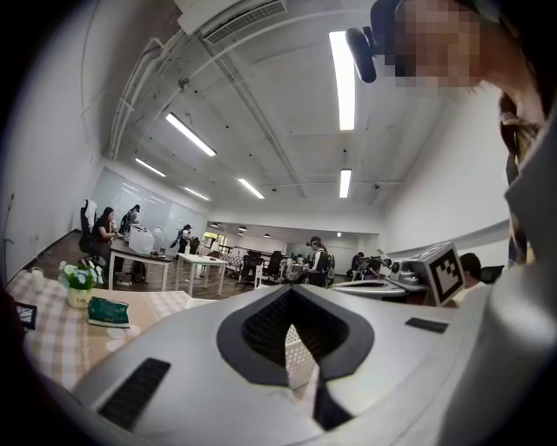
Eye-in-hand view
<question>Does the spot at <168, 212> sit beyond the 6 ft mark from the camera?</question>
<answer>Yes.</answer>
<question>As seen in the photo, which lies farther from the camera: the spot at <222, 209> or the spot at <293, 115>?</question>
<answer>The spot at <222, 209>.</answer>
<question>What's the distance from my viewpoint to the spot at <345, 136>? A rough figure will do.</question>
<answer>7 ft.</answer>
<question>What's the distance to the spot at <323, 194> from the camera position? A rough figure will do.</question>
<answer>15 ft.</answer>
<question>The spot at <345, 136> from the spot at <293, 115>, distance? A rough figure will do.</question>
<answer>3 ft.</answer>
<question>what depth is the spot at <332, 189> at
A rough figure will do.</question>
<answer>14 ft.</answer>
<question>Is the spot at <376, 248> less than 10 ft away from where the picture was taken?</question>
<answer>No.</answer>
